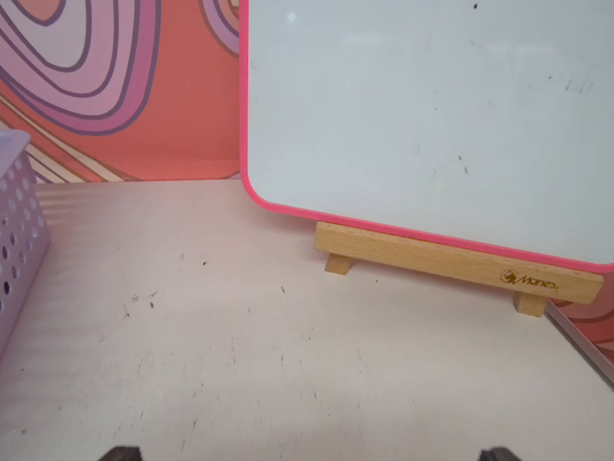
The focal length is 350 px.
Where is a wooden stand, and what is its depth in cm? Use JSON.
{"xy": [455, 264], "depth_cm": 25.3}
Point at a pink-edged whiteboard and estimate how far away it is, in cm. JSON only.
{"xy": [481, 96], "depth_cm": 20.5}
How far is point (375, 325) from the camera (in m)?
0.255
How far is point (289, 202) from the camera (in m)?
0.257
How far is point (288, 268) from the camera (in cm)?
29.2
